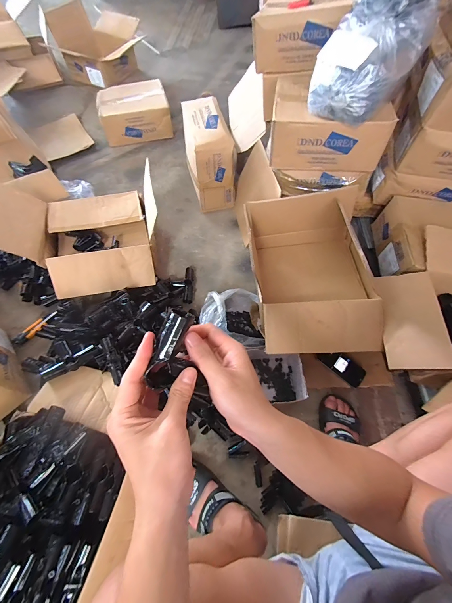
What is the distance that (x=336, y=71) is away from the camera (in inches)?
24.14

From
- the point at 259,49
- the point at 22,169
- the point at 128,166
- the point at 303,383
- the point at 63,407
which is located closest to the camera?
the point at 63,407

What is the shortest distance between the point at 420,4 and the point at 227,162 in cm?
56.5

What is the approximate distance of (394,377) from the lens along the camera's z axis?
78.1 cm

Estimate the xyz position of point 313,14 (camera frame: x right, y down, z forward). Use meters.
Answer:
(0.250, -0.817, 0.734)

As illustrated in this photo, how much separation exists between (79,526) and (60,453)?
0.460 ft

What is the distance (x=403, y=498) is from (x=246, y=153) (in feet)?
4.029

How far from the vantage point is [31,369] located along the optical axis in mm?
713

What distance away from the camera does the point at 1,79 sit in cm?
135.7

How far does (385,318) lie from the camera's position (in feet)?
2.165

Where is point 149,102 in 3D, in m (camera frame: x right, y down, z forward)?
(-0.370, -0.958, 1.245)

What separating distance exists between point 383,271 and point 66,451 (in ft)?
3.219

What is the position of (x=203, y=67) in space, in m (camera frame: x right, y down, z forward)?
(-0.142, -1.489, 1.640)

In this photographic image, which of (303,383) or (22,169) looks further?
(22,169)

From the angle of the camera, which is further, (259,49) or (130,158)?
(130,158)

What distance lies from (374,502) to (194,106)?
1.227 metres

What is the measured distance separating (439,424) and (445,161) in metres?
0.701

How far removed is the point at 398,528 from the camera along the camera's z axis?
0.974ft

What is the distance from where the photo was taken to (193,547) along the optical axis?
14.39 inches

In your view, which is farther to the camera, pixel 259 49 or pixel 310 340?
pixel 259 49

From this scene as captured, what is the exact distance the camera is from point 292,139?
2.394 ft

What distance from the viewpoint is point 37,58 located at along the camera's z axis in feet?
4.776

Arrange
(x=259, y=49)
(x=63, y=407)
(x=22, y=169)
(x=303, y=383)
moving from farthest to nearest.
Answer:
(x=22, y=169) → (x=259, y=49) → (x=303, y=383) → (x=63, y=407)
